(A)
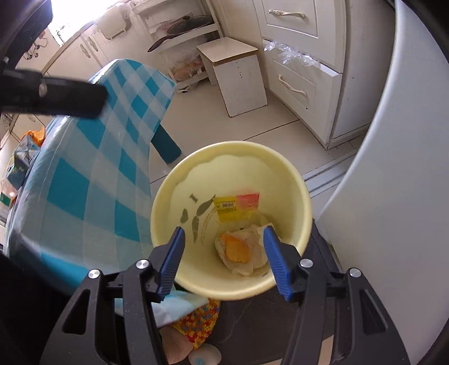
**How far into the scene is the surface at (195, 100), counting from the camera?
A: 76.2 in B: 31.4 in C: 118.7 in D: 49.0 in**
B

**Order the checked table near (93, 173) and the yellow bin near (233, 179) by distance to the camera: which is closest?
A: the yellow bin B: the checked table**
B

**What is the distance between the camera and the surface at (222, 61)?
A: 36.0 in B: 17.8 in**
B

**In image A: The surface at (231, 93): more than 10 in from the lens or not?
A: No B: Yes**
B

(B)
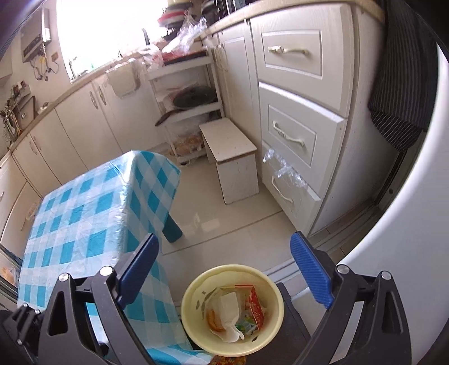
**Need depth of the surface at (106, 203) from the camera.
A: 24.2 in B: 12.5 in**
B

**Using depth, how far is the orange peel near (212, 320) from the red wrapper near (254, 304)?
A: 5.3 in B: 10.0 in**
A

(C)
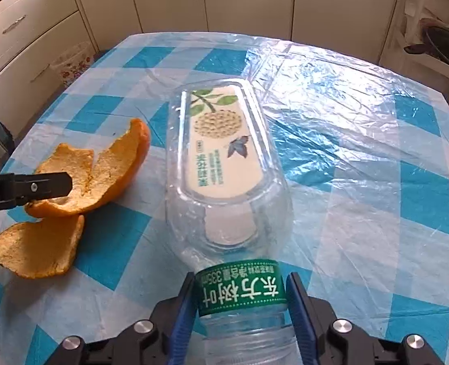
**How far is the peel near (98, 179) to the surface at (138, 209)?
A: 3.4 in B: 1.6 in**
B

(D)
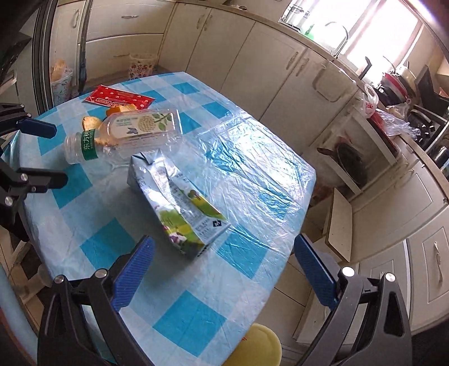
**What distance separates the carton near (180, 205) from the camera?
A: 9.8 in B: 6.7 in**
B

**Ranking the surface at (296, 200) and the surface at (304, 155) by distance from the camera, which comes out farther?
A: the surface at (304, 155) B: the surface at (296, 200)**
A

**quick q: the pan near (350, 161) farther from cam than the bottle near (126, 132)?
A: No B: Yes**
B

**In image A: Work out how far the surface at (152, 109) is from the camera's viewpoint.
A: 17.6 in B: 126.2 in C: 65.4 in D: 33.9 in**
A

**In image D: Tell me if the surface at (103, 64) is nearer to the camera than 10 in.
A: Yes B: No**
B

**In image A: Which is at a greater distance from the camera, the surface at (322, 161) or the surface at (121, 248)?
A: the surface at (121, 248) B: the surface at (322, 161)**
B

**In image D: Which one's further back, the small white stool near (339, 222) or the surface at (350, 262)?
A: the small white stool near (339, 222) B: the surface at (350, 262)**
A

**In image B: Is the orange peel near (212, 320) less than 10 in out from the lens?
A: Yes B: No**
B

